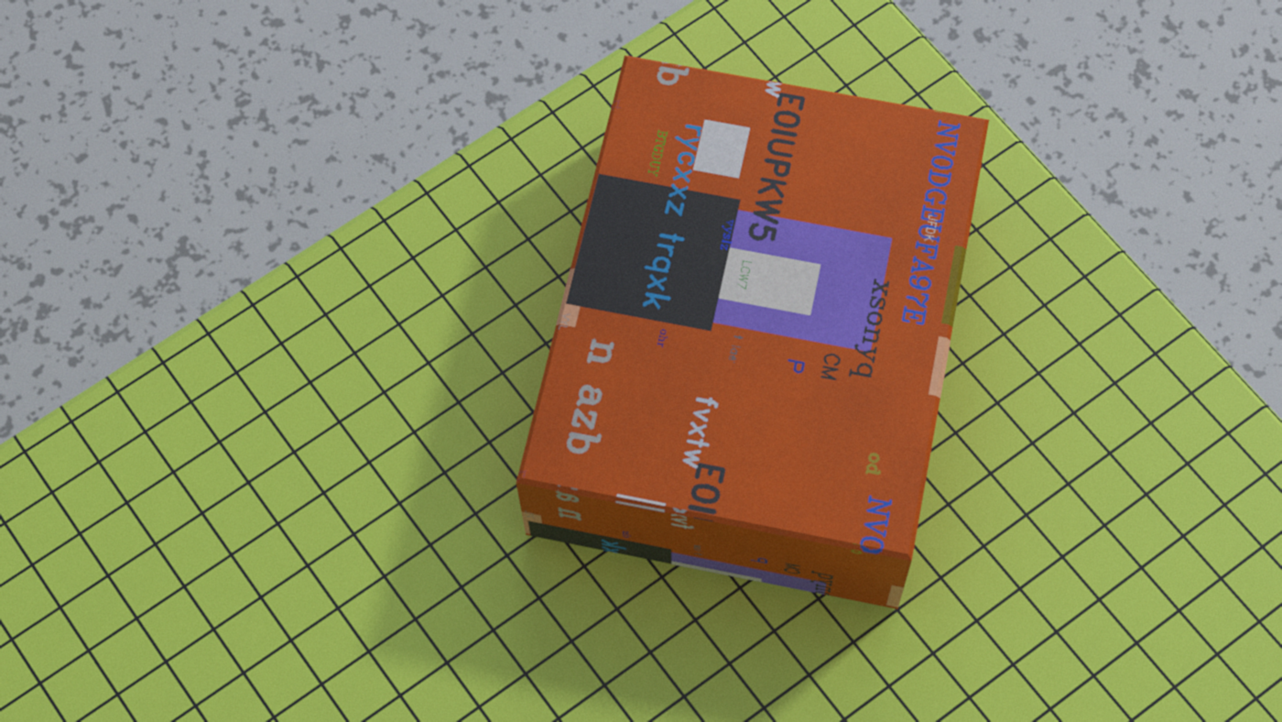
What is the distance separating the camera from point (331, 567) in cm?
39.6

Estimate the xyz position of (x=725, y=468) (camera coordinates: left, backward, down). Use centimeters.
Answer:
(-1.4, -37.2, 1.8)

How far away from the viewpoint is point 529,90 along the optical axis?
1225mm

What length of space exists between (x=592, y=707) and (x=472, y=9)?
903 millimetres

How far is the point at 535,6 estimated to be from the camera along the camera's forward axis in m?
1.247

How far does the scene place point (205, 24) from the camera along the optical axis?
4.087 feet

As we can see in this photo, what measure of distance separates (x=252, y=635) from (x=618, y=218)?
0.097 meters

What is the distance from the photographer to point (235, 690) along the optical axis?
0.387 m

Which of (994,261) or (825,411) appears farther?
(994,261)

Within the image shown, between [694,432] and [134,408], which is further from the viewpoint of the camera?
[134,408]

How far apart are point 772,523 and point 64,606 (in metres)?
0.126

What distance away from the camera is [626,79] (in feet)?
1.322

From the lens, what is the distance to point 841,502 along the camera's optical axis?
14.56 inches

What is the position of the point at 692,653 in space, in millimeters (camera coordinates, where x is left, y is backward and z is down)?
(-9, -388, 51)

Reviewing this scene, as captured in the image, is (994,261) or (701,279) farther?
(994,261)

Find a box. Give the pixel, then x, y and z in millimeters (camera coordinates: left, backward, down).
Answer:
(755, 332), at (-20, -382, -5)

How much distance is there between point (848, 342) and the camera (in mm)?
381
